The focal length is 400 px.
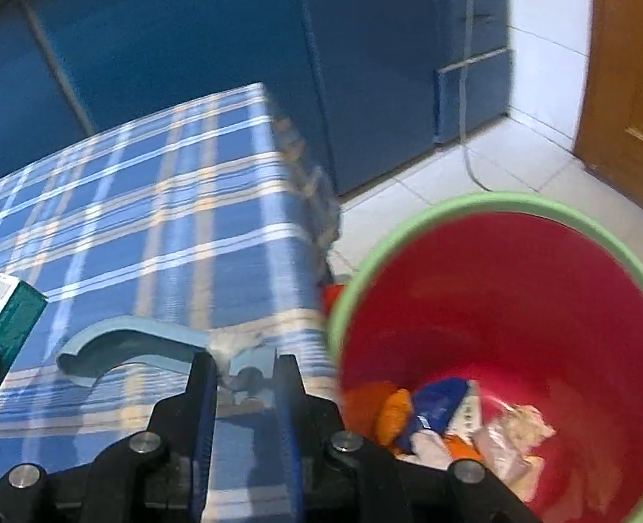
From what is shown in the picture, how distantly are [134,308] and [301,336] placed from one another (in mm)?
106

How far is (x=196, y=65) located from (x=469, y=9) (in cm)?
78.5

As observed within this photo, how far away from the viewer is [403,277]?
0.909 ft

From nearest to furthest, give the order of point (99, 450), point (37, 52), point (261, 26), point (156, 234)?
point (99, 450)
point (156, 234)
point (37, 52)
point (261, 26)

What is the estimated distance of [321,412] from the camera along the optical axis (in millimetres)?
91

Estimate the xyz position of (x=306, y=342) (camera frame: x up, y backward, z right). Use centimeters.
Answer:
(-3.8, -18.7, -0.7)

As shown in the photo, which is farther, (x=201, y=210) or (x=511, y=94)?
(x=511, y=94)

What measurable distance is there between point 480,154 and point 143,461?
1273 millimetres

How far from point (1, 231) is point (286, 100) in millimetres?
612

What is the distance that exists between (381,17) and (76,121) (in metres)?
0.678

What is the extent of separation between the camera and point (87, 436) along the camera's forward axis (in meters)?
0.163

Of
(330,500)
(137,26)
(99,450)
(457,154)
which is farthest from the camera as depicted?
(457,154)

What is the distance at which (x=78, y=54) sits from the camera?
1.603 ft

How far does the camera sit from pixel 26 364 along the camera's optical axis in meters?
0.197

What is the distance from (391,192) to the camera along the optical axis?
1.089 meters

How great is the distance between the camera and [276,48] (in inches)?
27.15

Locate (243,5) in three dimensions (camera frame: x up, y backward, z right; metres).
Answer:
(0.462, -0.599, -0.119)

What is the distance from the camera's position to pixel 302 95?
789mm

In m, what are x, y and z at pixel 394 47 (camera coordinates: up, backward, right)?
(0.503, -0.843, 0.194)

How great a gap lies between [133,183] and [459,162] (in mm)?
1043

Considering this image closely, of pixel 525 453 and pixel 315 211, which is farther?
pixel 315 211

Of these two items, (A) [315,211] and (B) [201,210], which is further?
(A) [315,211]

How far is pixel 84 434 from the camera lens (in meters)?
0.164
